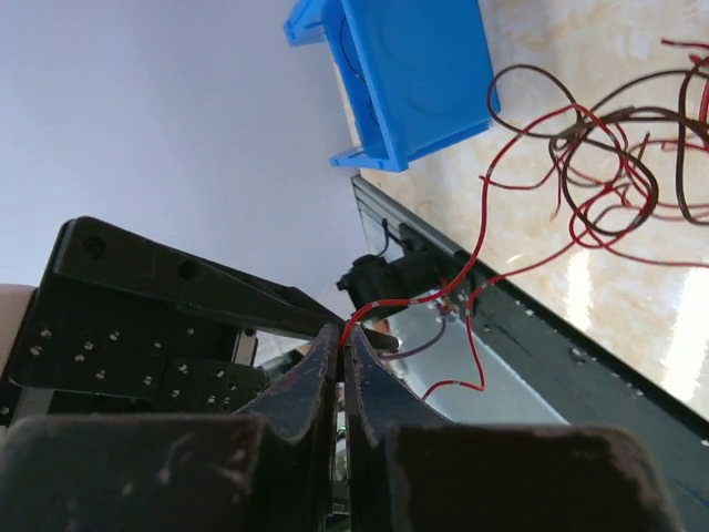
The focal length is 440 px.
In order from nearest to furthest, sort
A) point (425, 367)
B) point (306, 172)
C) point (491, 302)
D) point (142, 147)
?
1. point (491, 302)
2. point (142, 147)
3. point (306, 172)
4. point (425, 367)

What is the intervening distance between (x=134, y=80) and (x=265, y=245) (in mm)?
356

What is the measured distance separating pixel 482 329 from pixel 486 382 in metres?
0.11

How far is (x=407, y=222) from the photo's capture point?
67.7 cm

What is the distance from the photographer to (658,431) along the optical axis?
352mm

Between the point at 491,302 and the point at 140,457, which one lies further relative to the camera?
the point at 491,302

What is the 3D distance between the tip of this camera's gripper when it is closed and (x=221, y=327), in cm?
7.4

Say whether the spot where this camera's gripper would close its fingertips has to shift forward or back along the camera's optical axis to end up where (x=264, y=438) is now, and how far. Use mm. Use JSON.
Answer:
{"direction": "back", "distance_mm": 116}

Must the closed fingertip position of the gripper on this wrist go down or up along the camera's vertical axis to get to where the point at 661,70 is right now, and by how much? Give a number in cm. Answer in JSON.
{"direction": "up", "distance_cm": 13.0}

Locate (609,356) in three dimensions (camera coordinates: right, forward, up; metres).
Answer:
(0.224, 0.378, -0.076)

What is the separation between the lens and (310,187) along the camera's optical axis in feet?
2.77

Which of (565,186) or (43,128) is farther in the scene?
(43,128)

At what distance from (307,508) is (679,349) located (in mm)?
342

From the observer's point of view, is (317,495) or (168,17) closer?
(317,495)

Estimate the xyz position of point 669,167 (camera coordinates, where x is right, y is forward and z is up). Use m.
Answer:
(0.188, 0.256, 0.061)

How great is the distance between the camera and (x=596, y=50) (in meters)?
0.27

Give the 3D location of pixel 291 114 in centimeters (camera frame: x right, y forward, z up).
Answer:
(-11.1, 76.7, 27.4)

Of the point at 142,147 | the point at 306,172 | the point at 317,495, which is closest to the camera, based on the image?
the point at 317,495

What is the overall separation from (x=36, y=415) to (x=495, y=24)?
0.38 meters

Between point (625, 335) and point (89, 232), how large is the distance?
0.38 metres

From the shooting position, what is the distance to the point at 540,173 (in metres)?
0.36

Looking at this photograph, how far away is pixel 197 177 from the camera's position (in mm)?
757

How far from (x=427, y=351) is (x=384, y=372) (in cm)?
80.9

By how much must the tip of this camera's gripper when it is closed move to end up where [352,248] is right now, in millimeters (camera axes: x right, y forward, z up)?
(0, 796, 65)

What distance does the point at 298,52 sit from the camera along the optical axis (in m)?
0.72

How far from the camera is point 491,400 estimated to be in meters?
0.66

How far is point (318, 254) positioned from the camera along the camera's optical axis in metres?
0.92
